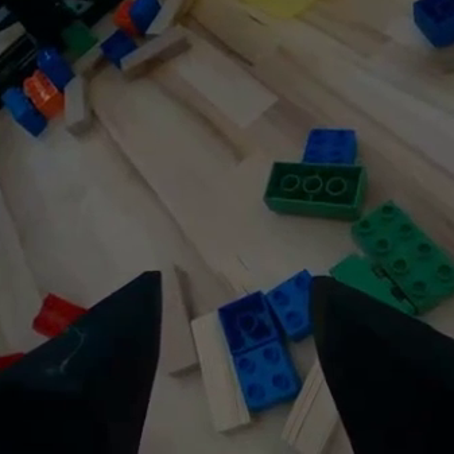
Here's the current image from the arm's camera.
- Approaching the small square blue studded brick seen at <332, 143> to sweep it over to the long tan wooden block seen at <229, 412>: come at it from the right or left, in camera terms?
- right
- Is pulling the small square blue studded brick seen at <332, 143> to the left in the photo a way to move it away from the long tan wooden block seen at <229, 412>?
- no
